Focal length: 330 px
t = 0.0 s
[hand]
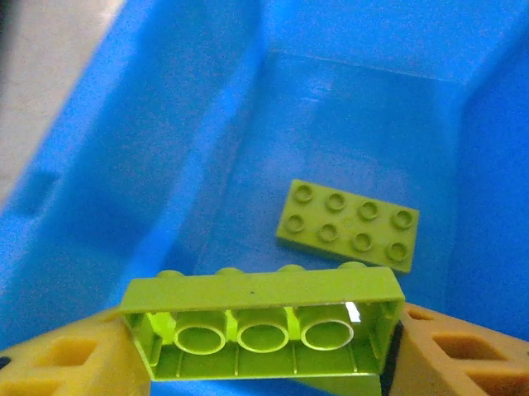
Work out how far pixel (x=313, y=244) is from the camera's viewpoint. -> 6.8 inches
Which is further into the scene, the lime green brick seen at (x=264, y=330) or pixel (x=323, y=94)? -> pixel (x=323, y=94)
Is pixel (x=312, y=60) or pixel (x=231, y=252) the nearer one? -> pixel (x=231, y=252)
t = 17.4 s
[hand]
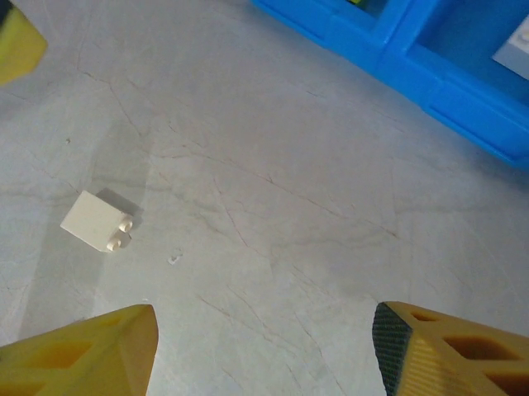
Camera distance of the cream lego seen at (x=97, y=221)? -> 9.2 inches
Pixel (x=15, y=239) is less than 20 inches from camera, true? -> yes
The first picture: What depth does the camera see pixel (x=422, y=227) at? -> 7.1 inches
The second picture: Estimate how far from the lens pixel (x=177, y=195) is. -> 9.8 inches
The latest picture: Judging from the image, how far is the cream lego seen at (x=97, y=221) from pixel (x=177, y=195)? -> 2.3 inches
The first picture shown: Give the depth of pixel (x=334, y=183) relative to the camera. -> 7.6 inches
